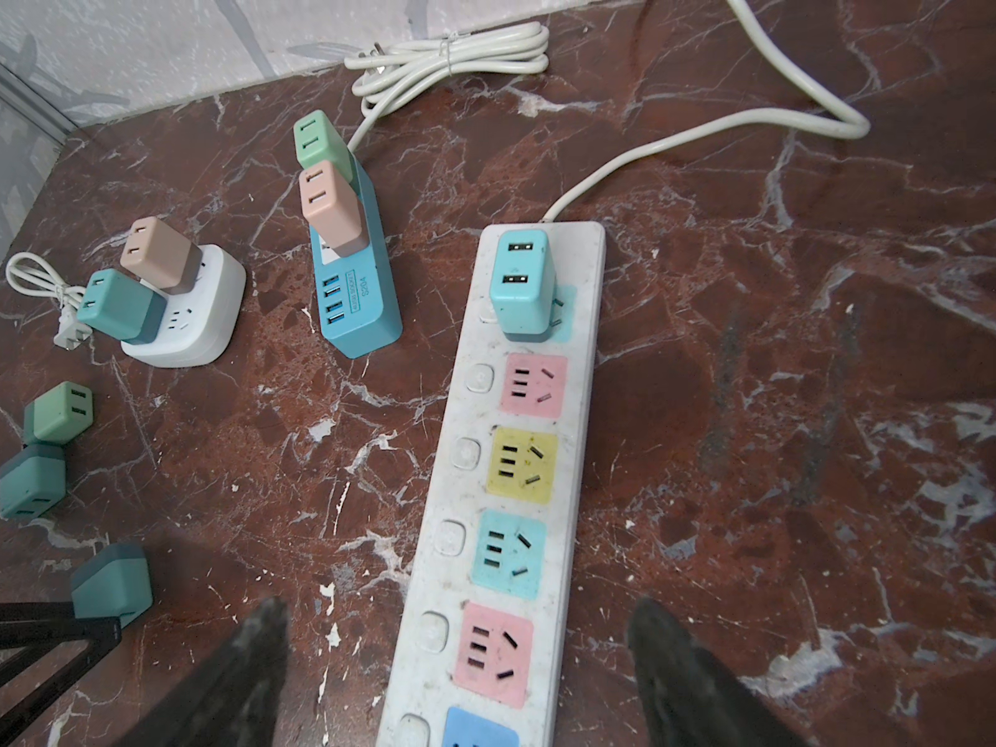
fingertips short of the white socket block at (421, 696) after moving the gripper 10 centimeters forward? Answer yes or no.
no
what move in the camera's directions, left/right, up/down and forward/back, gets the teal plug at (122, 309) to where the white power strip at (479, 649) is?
26.7 centimeters right / 17.1 centimeters down / 12.4 centimeters back
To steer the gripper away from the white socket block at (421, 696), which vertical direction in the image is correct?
up
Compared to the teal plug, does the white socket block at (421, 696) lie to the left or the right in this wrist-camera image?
right
